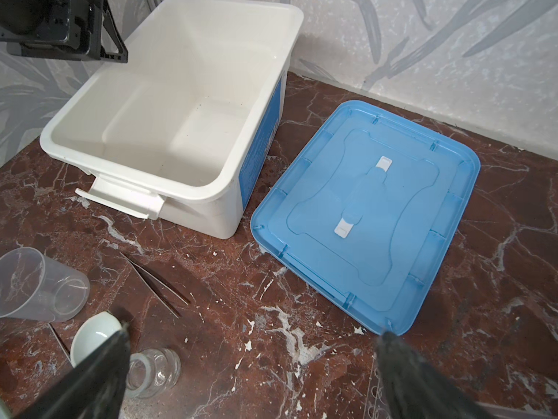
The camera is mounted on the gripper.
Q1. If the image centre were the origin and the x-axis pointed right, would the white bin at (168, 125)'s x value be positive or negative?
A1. negative

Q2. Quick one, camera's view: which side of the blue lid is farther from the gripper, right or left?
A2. right

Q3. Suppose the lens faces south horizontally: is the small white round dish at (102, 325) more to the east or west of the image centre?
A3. east

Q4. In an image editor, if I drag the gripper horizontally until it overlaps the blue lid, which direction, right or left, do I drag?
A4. right

